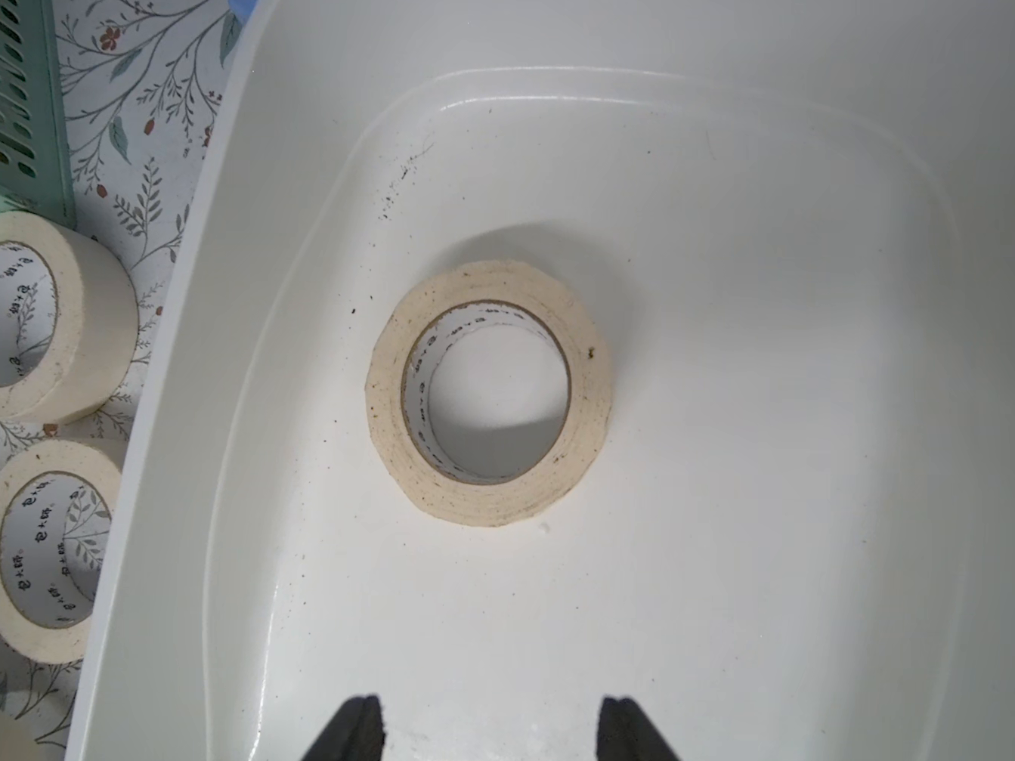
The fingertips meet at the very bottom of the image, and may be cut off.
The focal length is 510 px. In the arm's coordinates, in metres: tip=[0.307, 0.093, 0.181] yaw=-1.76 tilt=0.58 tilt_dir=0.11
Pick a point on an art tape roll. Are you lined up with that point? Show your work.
Art tape roll: at (483, 295)
Where the gripper would land: (564, 576)
Gap right in the picture ≈ -0.035 m
Gap up in the picture ≈ 0.128 m
Picture right, in the arm's axes = (cos(yaw), sin(yaw)) = (cos(-1.76), sin(-1.76)) = (-0.188, -0.982)
Picture up, in the arm's axes = (-sin(yaw), cos(yaw)) = (0.982, -0.188)
Move = gap right · picture right + gap up · picture up = -0.035 · (-0.188, -0.982) + 0.128 · (0.982, -0.188) = (0.132, 0.010) m
Target = tip + move = (0.307, 0.093) + (0.132, 0.010) = (0.439, 0.103) m
Length of the move = √(0.132² + 0.010²) = 0.132 m
Lined up (within 0.02 m)? 0.132 ≥ 0.02, so no
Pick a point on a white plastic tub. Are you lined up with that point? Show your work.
White plastic tub: at (851, 203)
Where the gripper would land: (564, 576)
Gap right in the picture ≈ 0.142 m
Gap up in the picture ≈ 0.172 m
Picture right, in the arm's axes = (cos(yaw), sin(yaw)) = (cos(-1.76), sin(-1.76)) = (-0.188, -0.982)
Picture up, in the arm's axes = (-sin(yaw), cos(yaw)) = (0.982, -0.188)
Move = gap right · picture right + gap up · picture up = 0.142 · (-0.188, -0.982) + 0.172 · (0.982, -0.188) = (0.142, -0.172) m
Target = tip + move = (0.307, 0.093) + (0.142, -0.172) = (0.449, -0.079) m
Length of the move = √(0.142² + (-0.172)²) = 0.223 m
Lined up (within 0.02 m)? 0.223 ≥ 0.02, so no
